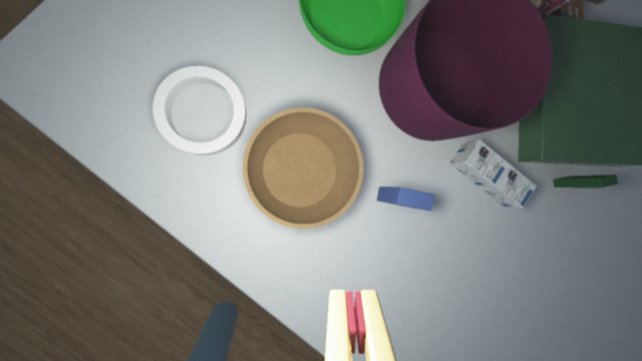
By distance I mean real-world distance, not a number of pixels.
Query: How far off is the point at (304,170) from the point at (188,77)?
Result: 0.172 m
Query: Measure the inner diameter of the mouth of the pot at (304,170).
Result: 0.121 m
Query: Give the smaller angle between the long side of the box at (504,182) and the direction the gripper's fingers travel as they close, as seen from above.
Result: 36 degrees
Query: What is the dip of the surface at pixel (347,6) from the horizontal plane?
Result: 0 degrees
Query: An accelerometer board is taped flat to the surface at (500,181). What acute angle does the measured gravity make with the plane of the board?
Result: 89 degrees
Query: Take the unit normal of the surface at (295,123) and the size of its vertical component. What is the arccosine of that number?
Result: 72 degrees
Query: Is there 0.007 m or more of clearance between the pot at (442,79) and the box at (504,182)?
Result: yes
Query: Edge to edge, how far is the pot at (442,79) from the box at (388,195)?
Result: 0.071 m
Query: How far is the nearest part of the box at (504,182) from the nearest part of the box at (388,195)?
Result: 0.073 m
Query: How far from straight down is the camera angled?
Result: 9 degrees
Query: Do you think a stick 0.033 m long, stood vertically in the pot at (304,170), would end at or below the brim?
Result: yes
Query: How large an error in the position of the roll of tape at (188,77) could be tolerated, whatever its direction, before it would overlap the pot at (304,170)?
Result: 0.025 m
